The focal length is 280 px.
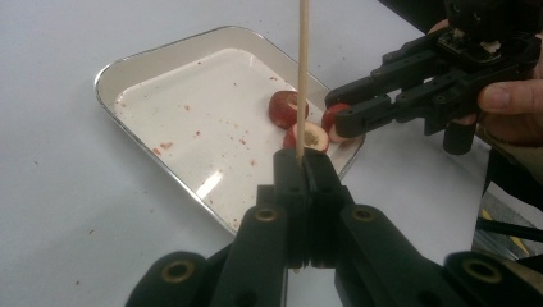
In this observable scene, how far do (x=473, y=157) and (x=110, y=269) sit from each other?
340 millimetres

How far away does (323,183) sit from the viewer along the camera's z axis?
84 mm

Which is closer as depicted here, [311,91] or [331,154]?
[331,154]

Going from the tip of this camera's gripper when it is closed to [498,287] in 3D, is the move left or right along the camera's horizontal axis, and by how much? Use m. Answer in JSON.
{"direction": "right", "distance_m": 0.031}

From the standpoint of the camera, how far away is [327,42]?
0.321m

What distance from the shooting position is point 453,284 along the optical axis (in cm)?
5.2

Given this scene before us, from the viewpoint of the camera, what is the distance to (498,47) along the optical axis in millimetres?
184

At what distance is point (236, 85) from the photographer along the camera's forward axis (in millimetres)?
220

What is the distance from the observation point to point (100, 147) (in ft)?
0.512

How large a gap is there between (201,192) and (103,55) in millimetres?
125

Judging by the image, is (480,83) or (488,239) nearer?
(480,83)

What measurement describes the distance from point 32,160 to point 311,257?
148 millimetres

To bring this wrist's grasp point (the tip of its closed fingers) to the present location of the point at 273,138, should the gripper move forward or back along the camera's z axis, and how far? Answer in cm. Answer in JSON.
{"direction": "forward", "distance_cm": 8.9}

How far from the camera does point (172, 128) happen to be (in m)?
0.176

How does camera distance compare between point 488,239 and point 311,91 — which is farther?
point 488,239

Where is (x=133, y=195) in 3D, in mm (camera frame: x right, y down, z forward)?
(-74, 22, 148)

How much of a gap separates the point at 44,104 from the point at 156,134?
0.210 feet

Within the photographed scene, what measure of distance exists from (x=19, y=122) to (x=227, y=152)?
0.112m

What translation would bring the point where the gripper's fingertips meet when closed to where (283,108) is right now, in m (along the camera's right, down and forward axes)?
(-0.001, -0.040, 0.086)

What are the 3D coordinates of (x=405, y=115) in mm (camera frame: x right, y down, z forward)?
(94, -27, 195)

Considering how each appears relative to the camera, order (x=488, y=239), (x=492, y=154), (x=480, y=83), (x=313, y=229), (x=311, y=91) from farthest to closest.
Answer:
1. (x=488, y=239)
2. (x=492, y=154)
3. (x=311, y=91)
4. (x=480, y=83)
5. (x=313, y=229)

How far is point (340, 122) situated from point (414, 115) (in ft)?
0.173

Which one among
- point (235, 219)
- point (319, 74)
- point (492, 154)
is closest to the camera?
point (235, 219)

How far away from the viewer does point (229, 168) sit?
17.6 cm

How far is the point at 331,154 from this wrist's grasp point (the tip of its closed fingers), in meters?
0.109

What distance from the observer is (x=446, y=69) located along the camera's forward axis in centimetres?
21.3

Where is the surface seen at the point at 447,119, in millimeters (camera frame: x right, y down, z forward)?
(124, -24, 194)
